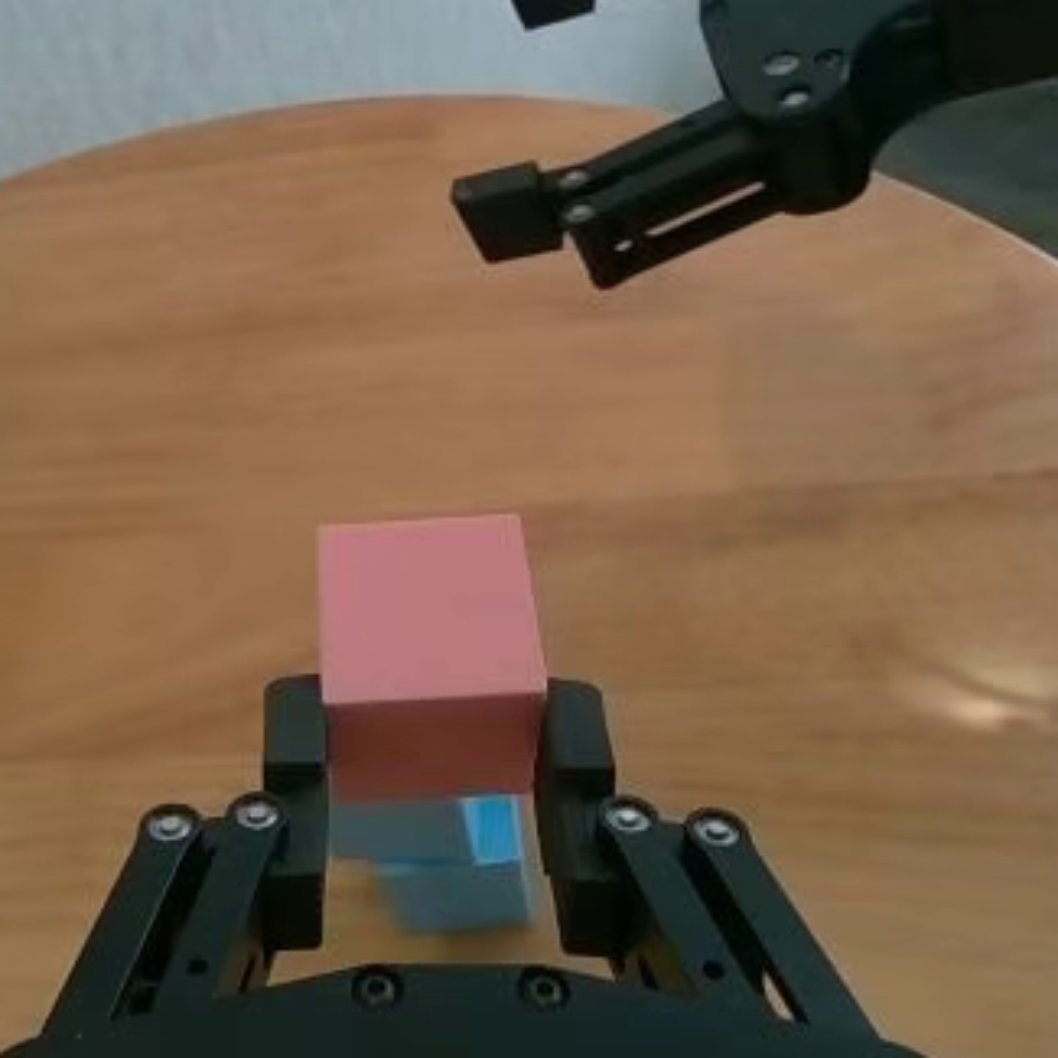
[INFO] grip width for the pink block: 0.030 m
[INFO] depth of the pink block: 0.177 m
